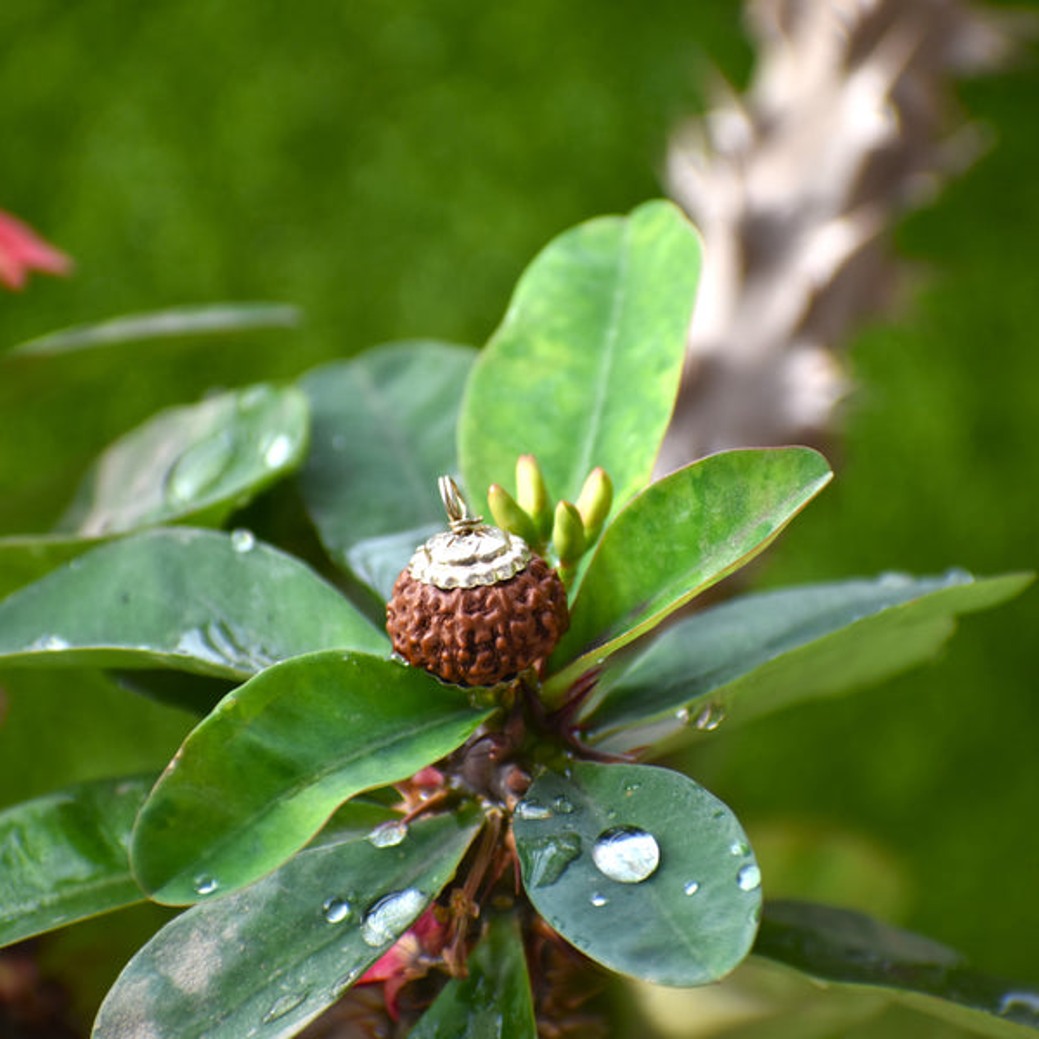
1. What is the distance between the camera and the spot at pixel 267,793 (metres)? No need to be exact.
0.18
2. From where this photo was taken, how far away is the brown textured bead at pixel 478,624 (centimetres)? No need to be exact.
19
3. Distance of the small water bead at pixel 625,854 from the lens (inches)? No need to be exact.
7
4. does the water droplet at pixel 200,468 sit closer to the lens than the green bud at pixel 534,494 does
nope
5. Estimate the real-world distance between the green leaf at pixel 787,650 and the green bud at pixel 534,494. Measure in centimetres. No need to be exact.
3
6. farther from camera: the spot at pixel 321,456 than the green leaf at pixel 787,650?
yep
